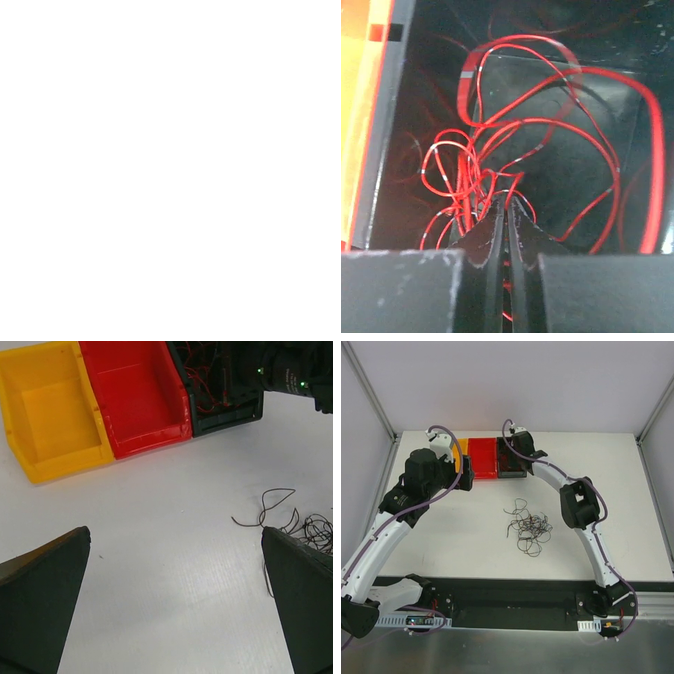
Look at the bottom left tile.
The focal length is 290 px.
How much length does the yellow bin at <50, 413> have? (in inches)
7.4 in

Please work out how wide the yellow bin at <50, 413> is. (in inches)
4.7 in

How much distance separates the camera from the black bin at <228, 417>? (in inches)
17.5 in

